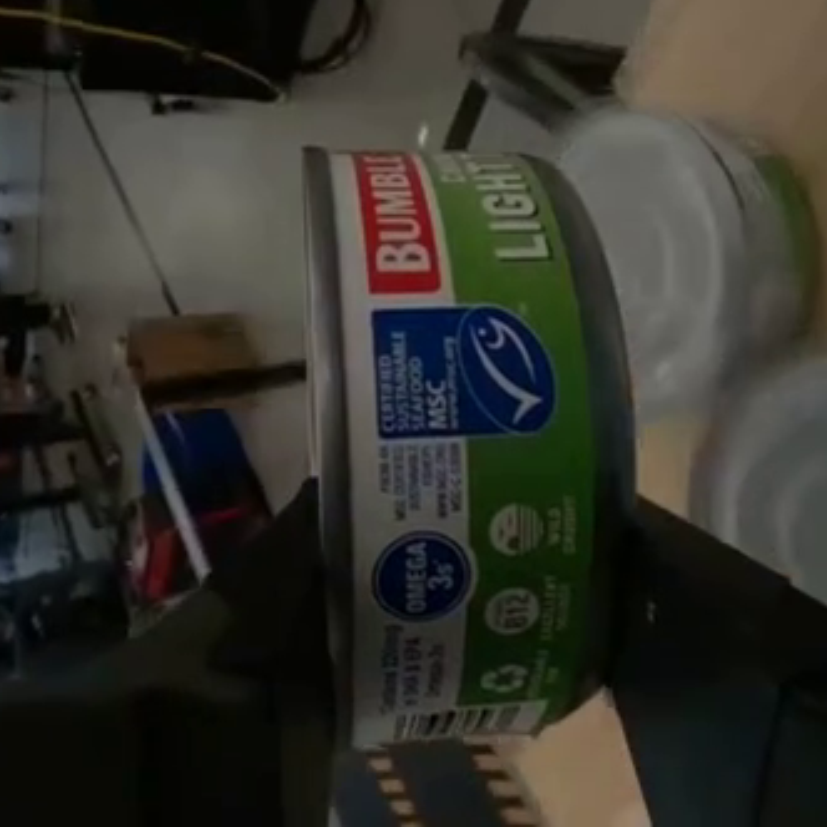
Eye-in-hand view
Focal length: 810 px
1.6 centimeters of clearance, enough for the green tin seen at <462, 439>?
no

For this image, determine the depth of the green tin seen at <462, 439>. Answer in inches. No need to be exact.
3 inches from the camera.

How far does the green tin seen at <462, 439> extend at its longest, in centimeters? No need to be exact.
Approximately 7 centimeters.

